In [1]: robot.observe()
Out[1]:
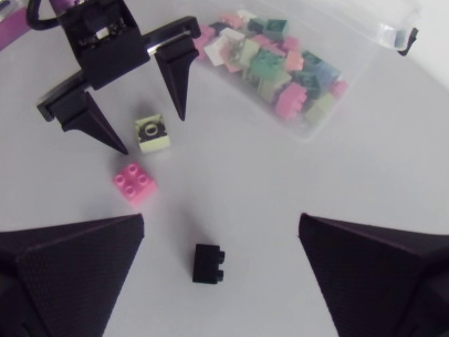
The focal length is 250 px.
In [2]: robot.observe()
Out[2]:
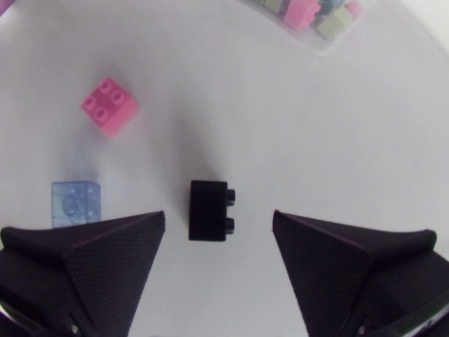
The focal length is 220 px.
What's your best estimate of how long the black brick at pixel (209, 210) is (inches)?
About 1.2 in
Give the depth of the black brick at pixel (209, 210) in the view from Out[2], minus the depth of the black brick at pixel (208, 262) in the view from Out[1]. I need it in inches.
-2.9 in
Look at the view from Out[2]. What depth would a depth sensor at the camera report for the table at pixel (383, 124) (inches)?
About 6.5 in
